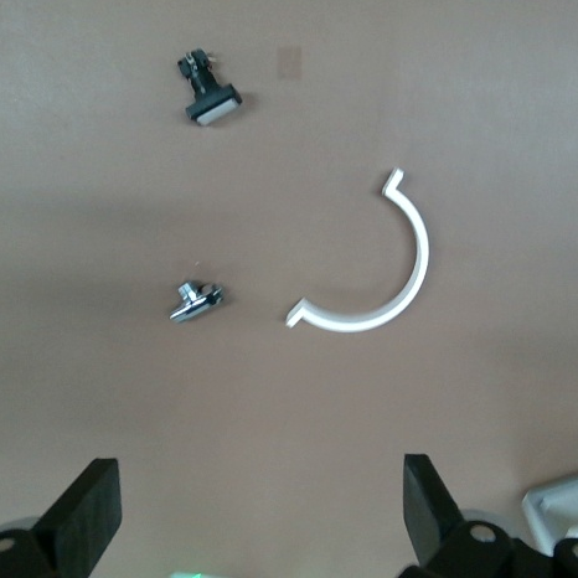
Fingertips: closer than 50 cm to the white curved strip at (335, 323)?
yes
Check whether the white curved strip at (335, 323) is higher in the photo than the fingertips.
yes
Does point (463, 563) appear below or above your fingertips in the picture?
below
